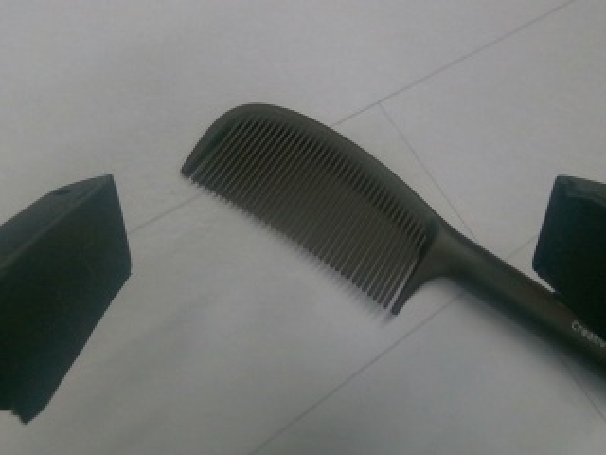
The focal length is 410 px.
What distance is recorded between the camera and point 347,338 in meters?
0.162

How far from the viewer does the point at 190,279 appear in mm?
159

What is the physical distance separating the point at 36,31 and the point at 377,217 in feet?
0.547

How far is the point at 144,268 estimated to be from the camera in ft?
0.515

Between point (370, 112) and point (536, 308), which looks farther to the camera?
point (370, 112)

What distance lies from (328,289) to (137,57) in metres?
0.131

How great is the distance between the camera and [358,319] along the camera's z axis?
0.541 feet

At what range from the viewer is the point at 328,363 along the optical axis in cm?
15.9

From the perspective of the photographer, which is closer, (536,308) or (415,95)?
(536,308)

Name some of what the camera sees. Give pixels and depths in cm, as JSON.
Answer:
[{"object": "long thin handle", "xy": [512, 287], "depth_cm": 16.8}]

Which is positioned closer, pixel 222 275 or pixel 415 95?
pixel 222 275

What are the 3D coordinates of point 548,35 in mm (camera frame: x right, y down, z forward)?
(134, -105, 222)

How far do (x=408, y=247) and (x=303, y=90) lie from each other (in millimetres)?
86

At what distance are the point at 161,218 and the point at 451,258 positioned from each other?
0.390ft

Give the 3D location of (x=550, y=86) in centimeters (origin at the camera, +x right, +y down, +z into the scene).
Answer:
(12.9, -7.4, 21.3)

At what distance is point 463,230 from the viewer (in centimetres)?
18.3

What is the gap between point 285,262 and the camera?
6.55 inches

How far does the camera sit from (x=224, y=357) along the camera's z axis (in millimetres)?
153
